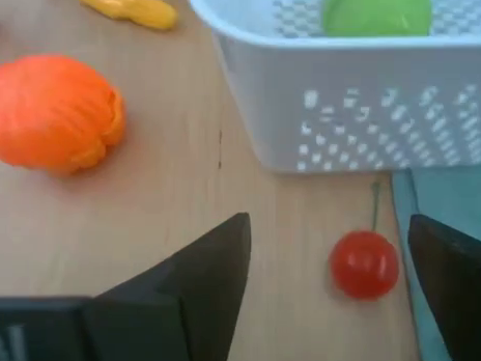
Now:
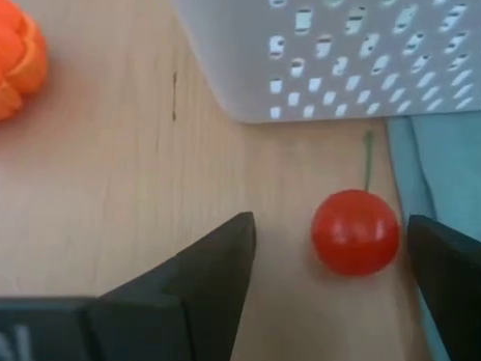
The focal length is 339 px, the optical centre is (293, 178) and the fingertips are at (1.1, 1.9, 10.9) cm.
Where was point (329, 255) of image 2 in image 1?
[342, 282]
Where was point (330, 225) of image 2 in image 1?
[344, 258]
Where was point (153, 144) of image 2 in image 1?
[203, 188]
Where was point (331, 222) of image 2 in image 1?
[345, 256]
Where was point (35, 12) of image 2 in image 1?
[117, 85]
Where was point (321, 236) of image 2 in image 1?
[338, 266]
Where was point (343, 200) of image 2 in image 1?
[355, 239]
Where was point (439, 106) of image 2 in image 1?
[433, 164]
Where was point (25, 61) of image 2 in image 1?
[113, 124]
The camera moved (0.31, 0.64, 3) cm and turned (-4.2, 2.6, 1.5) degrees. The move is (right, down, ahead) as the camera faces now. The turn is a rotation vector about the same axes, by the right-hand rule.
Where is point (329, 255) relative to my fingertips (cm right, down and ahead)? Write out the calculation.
In image 1: (342, 282)
Lens distortion: small
With the camera's turn undone = (342, 282) rotated by (4.2, -2.6, -1.5) degrees = (328, 254)
Shift in x = 328 - 329 = -1 px, too small to triangulate
Estimated depth ~ 9.8 cm
Right of the camera = (x - centre x) * depth / focal length = (329 - 293) * 9.8 / 339 = 1.0 cm
Down from the camera = (y - centre y) * depth / focal length = (255 - 178) * 9.8 / 339 = 2.2 cm
From the fingertips = (right, down, depth) - fingertips = (1.0, 2.2, 9.8) - (1.1, 1.9, 10.9) = (-0.1, 0.3, -1.1) cm
Between the fingers? yes
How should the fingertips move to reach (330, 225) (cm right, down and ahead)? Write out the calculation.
In image 1: (344, 258)
Lens distortion: small
With the camera's turn undone = (344, 258) rotated by (4.2, -2.6, -1.5) degrees = (329, 231)
Shift in y = 231 - 225 = 6 px, too small to triangulate
Estimated depth ~ 9.8 cm
Right of the camera = (x - centre x) * depth / focal length = (330 - 293) * 9.8 / 339 = 1.1 cm
Down from the camera = (y - centre y) * depth / focal length = (225 - 178) * 9.8 / 339 = 1.4 cm
From the fingertips = (right, down, depth) - fingertips = (1.1, 1.4, 9.8) - (1.1, 1.9, 10.9) = (0.0, -0.5, -1.1) cm
Between the fingers? yes
